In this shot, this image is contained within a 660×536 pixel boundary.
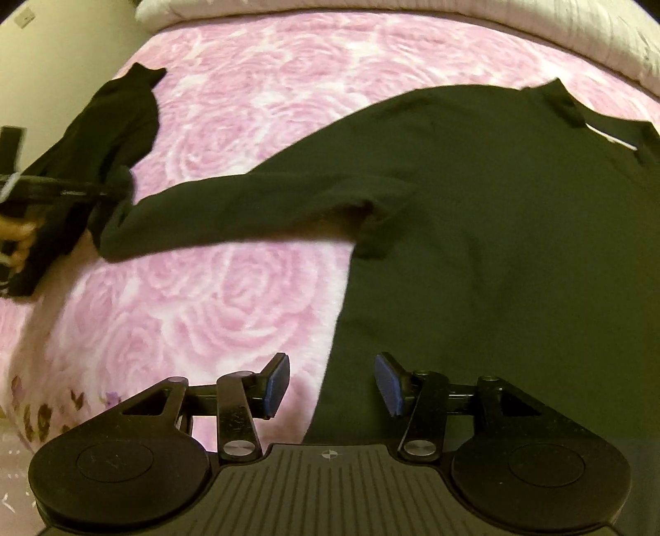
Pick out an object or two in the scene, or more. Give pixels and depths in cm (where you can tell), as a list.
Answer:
- blanket (268, 103): 28.3 cm
- cream wall (54, 62)
- shirt (515, 247): 17.7 cm
- sleeve (247, 205): 21.5 cm

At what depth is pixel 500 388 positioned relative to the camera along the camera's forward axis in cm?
7.8

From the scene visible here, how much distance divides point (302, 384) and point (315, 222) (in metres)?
0.11

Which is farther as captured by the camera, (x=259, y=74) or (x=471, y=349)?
(x=259, y=74)

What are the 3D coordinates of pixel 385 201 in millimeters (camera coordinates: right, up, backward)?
(40, 52, -191)

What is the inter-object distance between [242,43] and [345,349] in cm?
44.1

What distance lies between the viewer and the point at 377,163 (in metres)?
0.22

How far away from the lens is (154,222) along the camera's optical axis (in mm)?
232

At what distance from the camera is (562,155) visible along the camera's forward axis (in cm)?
18.6

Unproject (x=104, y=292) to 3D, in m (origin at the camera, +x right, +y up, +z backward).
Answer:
(-0.215, -0.009, -0.249)

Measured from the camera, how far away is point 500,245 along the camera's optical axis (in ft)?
0.59

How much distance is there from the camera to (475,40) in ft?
0.87

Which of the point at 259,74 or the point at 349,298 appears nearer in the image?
the point at 349,298

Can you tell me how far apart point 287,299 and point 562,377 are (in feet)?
0.63

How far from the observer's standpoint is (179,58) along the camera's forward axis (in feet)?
1.23

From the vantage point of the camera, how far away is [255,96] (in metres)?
0.29

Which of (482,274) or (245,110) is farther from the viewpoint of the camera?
(245,110)

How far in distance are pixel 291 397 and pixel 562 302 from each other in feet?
0.62
